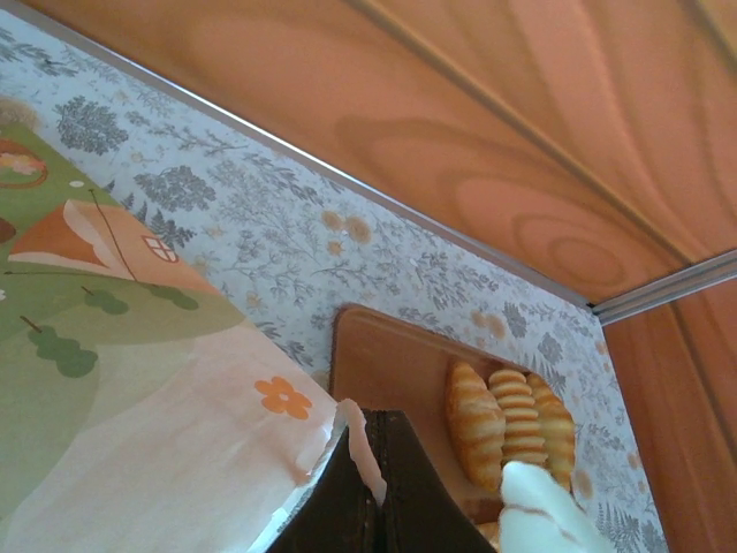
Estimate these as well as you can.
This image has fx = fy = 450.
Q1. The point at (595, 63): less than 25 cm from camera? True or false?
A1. False.

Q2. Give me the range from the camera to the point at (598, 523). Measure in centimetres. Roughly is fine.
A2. 61

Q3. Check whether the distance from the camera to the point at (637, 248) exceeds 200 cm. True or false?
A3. False.

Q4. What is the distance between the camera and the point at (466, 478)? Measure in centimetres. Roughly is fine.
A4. 49

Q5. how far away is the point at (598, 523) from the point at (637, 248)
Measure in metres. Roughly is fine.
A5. 0.46

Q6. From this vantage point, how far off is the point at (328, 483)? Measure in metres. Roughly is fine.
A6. 0.06

